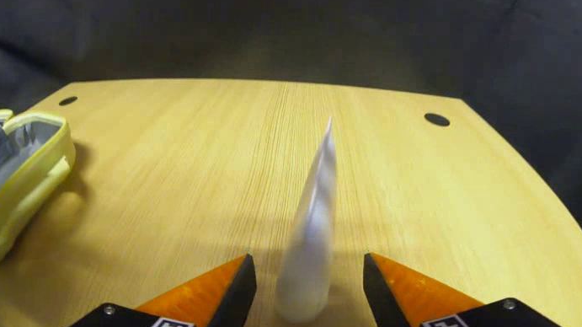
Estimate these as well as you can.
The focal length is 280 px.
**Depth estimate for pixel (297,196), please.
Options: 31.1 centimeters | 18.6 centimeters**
31.1 centimeters

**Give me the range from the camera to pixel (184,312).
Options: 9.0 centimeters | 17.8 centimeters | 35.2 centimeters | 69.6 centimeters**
9.0 centimeters

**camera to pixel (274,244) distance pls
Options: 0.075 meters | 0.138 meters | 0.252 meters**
0.252 meters

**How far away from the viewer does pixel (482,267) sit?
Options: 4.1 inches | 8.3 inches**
8.3 inches

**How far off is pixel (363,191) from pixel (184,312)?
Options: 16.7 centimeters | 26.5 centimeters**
26.5 centimeters

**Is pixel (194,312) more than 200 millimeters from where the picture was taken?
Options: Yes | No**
No

